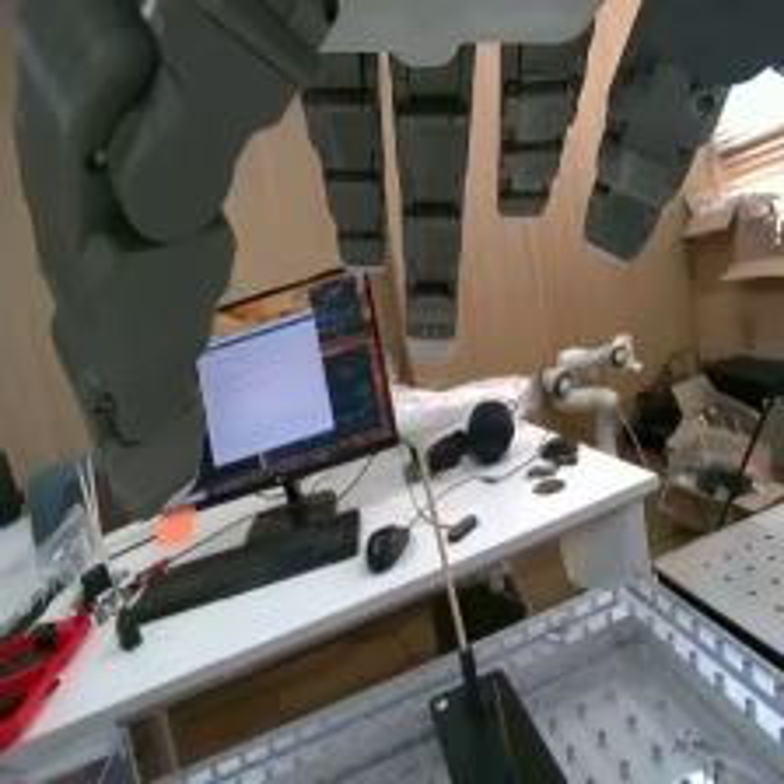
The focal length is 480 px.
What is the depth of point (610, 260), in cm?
293.4
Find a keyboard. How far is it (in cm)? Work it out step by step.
Location: (260, 561)
Edge pixels: (139, 600), (359, 531)
Size in pixels = √((359 − 139)² + (600 − 531)²) = 231 px
True size ≈ 42.9 cm
Distance = focal length × true size ÷ size in pixels = 480 × 42.9 ÷ 231 = 89.1 cm
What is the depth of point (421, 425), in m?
1.145
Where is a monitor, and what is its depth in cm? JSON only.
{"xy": [292, 379], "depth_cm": 105.6}
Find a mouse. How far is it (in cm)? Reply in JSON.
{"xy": [386, 547], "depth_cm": 78.9}
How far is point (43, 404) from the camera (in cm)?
251.5
